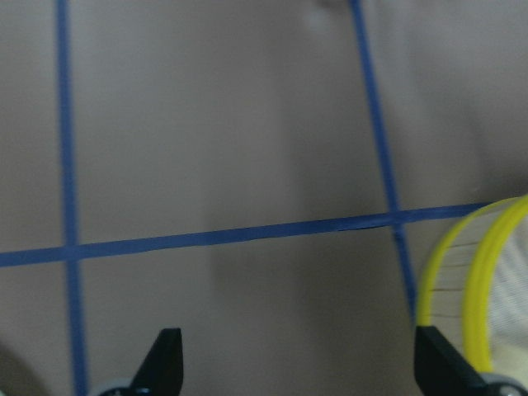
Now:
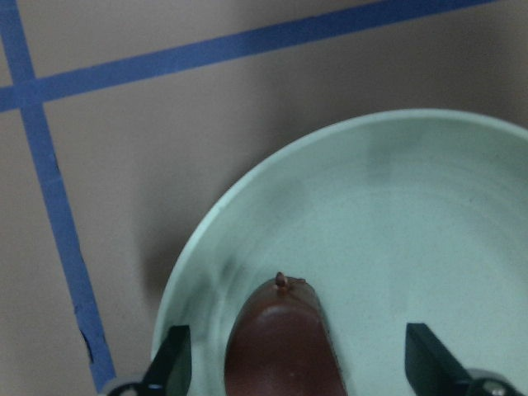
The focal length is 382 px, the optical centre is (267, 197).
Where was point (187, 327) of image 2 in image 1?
on the gripper
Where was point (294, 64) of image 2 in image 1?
out of view
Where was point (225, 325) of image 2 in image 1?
out of view
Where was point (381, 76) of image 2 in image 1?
out of view
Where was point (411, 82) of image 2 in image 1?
out of view
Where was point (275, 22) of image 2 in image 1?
out of view
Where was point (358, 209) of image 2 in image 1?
out of view
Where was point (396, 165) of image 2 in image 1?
out of view
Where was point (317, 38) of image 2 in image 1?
out of view
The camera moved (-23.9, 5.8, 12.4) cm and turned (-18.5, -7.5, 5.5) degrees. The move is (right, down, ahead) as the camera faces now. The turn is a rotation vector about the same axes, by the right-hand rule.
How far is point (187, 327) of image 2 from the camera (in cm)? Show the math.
In image 1: it moves with the camera, so can't triangulate
Estimated depth: about 14.5 cm
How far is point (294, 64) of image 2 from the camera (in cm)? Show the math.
In image 1: out of view, so can't triangulate
Estimated depth: about 15.9 cm
